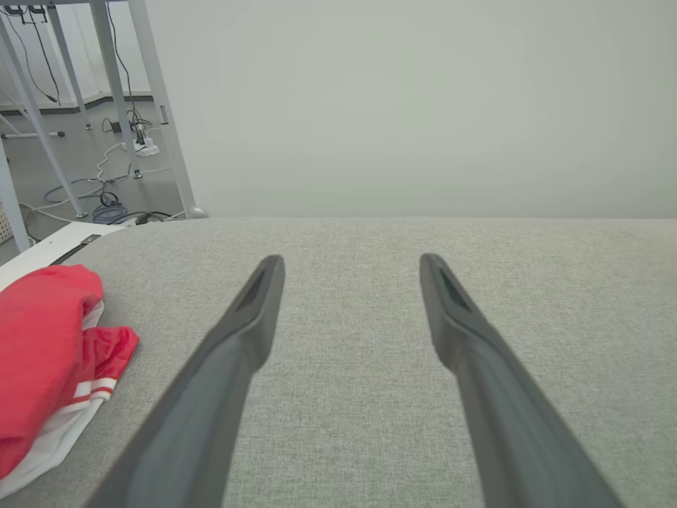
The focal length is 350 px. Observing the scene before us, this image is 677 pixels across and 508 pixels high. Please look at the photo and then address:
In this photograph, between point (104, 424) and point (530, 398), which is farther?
point (104, 424)

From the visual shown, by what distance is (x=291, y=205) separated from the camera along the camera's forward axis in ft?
2.364

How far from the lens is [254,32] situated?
534mm

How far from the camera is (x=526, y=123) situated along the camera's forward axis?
59.0 centimetres

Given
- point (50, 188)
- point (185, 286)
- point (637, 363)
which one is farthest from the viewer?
point (50, 188)

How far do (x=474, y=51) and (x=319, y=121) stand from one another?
276mm

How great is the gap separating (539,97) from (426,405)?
0.565 meters

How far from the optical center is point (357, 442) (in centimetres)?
22.1

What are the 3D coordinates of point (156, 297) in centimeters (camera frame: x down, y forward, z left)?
(4.2, 33.3, 17.7)

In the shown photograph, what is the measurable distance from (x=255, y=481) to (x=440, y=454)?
0.113 metres

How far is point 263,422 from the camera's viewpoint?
0.232 m

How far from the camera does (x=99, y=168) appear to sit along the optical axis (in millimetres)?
1581

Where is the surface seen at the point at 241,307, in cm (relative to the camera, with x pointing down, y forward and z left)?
(1.3, 8.5, 2.4)

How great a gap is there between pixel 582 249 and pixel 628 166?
385mm

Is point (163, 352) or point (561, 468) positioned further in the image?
point (163, 352)

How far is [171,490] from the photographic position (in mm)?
52

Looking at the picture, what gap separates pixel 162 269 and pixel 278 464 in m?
0.248

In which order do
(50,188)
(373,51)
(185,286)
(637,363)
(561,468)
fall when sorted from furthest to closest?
1. (50,188)
2. (373,51)
3. (185,286)
4. (637,363)
5. (561,468)

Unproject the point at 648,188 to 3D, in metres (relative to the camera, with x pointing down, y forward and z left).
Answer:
(-0.126, 0.646, -0.602)

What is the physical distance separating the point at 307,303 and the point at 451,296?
9.47 inches

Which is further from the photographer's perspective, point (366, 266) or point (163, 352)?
point (366, 266)

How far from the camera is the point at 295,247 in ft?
1.307

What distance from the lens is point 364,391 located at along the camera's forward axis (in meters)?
0.247
